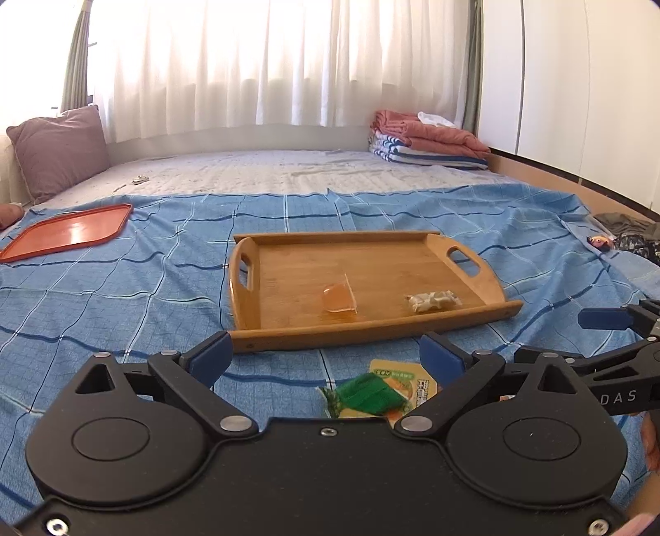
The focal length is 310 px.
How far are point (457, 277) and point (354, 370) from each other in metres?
0.25

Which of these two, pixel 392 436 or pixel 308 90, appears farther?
pixel 308 90

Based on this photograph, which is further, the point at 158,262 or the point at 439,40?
the point at 439,40

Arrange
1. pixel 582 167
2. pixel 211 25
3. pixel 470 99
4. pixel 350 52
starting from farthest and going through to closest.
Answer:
pixel 470 99 → pixel 350 52 → pixel 211 25 → pixel 582 167

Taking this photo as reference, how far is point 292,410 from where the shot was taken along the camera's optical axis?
22.9cm

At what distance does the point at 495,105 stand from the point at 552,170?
0.52 metres

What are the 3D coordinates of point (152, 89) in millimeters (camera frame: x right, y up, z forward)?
(-933, 900, 1243)

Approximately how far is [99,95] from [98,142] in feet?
1.02

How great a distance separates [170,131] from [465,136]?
1521mm

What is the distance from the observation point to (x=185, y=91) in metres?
1.30

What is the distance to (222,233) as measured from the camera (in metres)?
0.54

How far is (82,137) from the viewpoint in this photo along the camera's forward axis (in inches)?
40.67

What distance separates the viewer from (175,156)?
1428 millimetres

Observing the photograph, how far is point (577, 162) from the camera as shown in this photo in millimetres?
895

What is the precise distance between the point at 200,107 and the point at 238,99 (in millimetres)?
207

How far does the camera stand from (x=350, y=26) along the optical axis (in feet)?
4.29

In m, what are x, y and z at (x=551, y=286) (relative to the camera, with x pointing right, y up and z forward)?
(0.343, -0.041, 0.385)

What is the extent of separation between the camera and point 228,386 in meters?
0.24

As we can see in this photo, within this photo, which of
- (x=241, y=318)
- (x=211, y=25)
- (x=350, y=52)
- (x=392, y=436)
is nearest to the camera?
(x=392, y=436)

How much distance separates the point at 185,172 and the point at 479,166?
1.38 metres

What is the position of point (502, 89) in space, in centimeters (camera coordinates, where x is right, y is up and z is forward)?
(89.0, 87.9, 122.3)

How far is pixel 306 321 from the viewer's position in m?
0.33

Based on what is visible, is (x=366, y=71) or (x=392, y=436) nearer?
(x=392, y=436)
